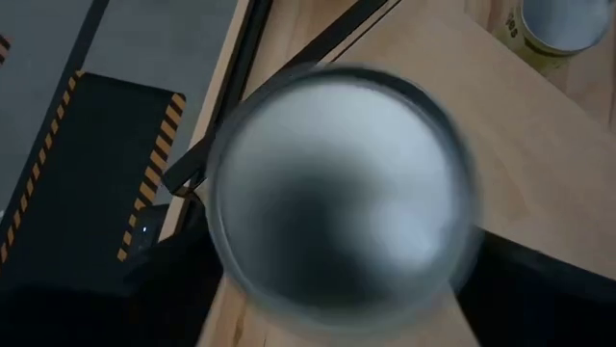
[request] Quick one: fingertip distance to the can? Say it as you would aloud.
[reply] four centimetres
